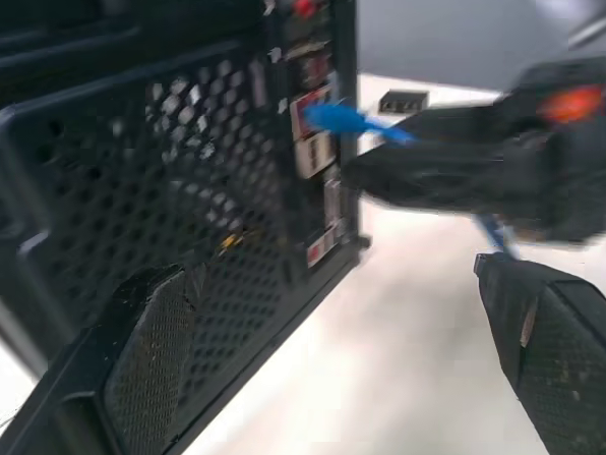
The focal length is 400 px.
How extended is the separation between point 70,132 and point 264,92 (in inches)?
3.26

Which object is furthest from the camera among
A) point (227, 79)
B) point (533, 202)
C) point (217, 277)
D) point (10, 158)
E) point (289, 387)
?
point (289, 387)

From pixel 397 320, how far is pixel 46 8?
228mm

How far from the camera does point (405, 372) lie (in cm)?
22.1

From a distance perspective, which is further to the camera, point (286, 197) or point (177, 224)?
point (286, 197)

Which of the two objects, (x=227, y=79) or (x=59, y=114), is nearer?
(x=59, y=114)

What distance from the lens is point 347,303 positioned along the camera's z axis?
271mm

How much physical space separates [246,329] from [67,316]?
9.7 cm

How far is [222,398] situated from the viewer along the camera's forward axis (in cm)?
21.0

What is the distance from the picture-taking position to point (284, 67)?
17.9 cm

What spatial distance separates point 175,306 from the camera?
0.084 metres

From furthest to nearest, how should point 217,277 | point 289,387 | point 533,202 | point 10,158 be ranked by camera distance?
point 289,387, point 217,277, point 533,202, point 10,158

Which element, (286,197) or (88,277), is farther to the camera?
(286,197)

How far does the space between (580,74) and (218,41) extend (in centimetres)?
12.3

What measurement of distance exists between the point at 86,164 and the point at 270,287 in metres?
0.120

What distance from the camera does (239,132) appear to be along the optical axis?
16.9cm

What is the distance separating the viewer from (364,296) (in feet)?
0.900

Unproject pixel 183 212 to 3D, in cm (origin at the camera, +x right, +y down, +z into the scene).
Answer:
(-4.7, -0.6, 15.8)

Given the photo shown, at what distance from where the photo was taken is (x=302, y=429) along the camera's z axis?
201mm

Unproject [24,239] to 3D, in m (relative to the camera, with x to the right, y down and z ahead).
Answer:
(-0.080, 0.004, 0.115)

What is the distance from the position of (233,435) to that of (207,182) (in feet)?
0.428

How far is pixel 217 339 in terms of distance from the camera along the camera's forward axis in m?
0.194

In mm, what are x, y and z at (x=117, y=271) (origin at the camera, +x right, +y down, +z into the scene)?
(-65, 16, 142)
